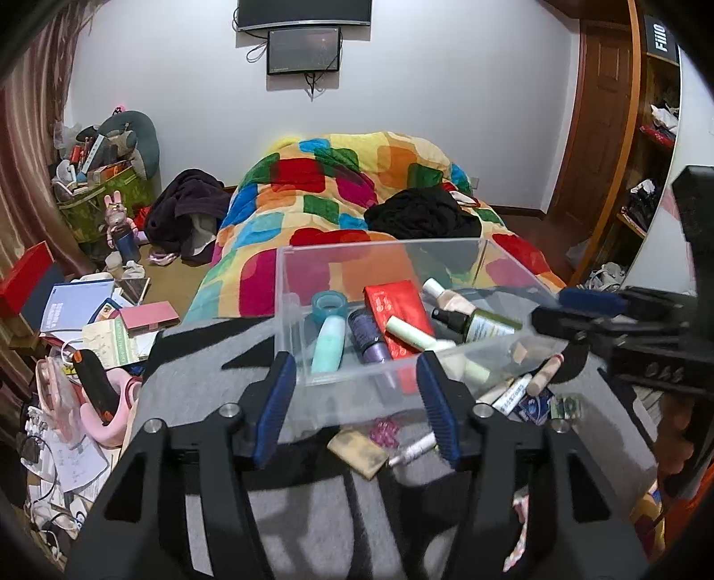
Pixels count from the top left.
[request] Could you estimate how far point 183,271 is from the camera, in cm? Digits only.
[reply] 74.0
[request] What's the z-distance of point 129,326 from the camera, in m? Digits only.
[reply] 0.459
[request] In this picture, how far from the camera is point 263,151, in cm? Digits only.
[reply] 145.4
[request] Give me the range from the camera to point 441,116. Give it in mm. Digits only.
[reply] 1481
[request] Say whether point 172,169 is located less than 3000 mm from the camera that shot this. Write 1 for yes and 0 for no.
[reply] 1
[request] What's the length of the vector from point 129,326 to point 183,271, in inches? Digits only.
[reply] 12.4
